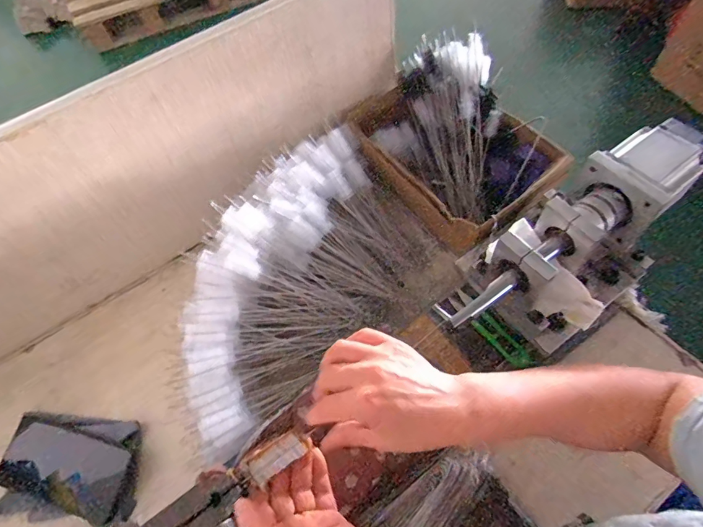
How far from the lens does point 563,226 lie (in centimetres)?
43.4

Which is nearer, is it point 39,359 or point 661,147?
point 661,147

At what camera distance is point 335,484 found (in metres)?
0.42

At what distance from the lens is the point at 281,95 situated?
0.58 meters

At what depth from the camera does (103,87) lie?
44.7 centimetres

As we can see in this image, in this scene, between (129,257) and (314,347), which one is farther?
(129,257)

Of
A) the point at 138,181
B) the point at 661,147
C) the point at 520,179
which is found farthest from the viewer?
the point at 520,179

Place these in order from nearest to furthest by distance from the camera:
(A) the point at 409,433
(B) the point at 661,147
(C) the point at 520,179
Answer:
(A) the point at 409,433 → (B) the point at 661,147 → (C) the point at 520,179

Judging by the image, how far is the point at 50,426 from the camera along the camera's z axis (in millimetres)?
509

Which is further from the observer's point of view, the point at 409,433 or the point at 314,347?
the point at 314,347

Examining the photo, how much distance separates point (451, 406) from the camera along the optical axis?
1.038 ft

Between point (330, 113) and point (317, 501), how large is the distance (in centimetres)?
51.7

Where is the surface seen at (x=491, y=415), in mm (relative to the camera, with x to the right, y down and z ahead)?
(105, 115, 320)

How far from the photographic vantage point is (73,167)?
0.48 metres

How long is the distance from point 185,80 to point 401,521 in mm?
538

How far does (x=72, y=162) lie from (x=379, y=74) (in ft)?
1.43

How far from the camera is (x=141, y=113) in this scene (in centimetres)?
48.0

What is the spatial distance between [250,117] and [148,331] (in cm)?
32.4

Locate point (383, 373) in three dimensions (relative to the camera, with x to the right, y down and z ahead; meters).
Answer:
(0.024, 0.082, 0.318)

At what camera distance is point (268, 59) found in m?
0.54

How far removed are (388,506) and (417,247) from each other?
328 mm

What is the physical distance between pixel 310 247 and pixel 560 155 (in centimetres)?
36.1

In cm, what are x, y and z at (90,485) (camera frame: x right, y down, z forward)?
(-29.0, 24.8, 47.4)
